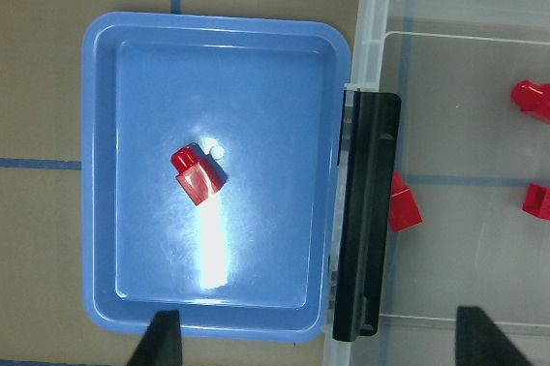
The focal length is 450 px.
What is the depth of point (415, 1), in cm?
45.0
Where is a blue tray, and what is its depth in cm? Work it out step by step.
Location: (249, 89)
Edges: (200, 335), (218, 18)
Span in the image = √((218 - 200)² + (335 - 18)²) = 318 px
Real span ≈ 32.9 cm
Distance = focal length × real span / span in the image = 450 × 32.9 / 318 = 46.6 cm
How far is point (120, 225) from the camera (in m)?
0.490
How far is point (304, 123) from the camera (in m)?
0.474
